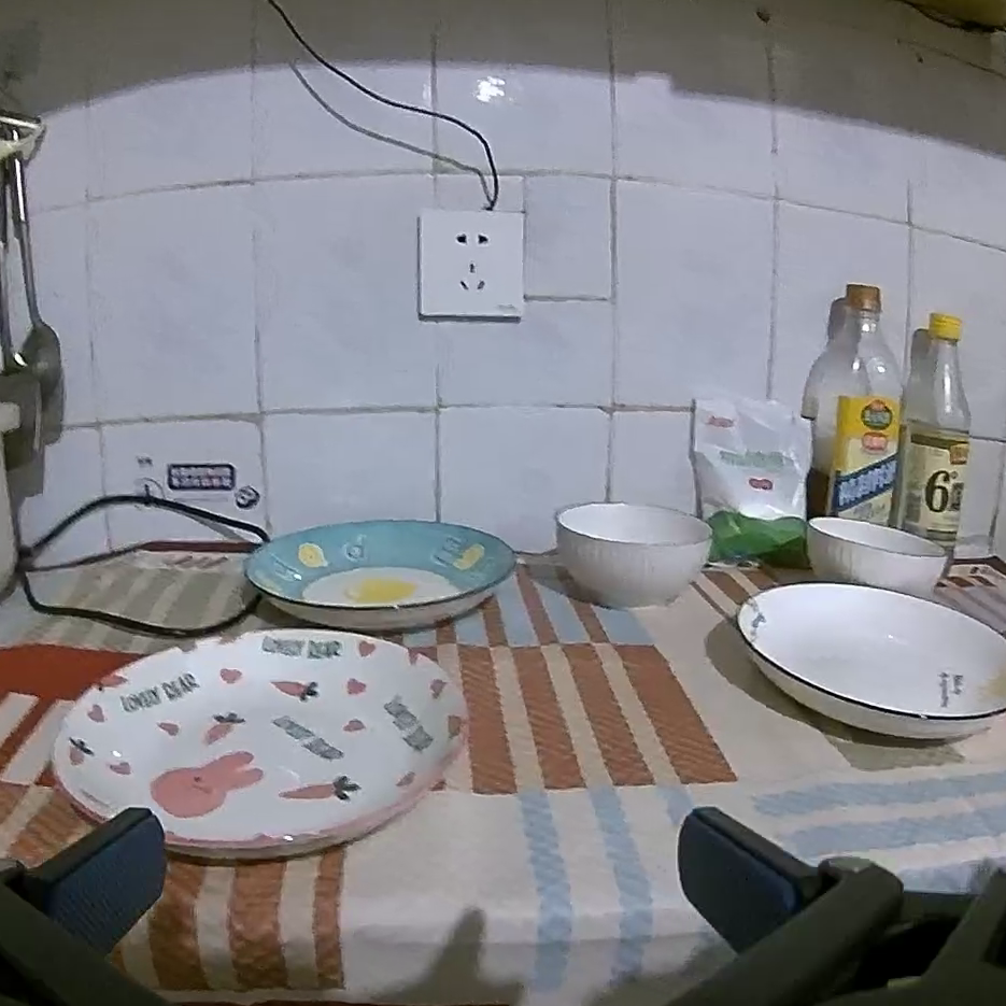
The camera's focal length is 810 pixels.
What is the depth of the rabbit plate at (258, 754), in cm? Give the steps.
True size: about 19.1 cm
Opposite edges: (54, 777), (461, 716)
Size in the image = sqrt((461 - 54)^2 + (777 - 716)^2) = 412 px
Depth = focal length * true size / size in the image = 810 * 19.1 / 412 = 37.6 cm
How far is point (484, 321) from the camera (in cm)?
63.5
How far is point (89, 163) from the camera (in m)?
0.573
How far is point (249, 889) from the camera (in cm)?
30.6
